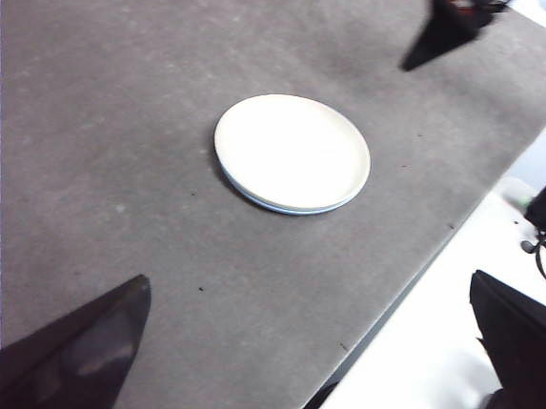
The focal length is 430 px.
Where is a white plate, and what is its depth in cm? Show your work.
Pixel: (289, 151)
Opposite edges: (214, 141), (369, 166)
Size in the image = √((369 − 214)² + (166 − 141)²) = 157 px
Actual size ≈ 20.2 cm
Distance = focal length × actual size ÷ size in the image = 430 × 20.2 ÷ 157 = 55.3 cm
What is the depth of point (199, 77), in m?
0.651
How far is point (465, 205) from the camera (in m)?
0.592
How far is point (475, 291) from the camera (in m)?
0.118
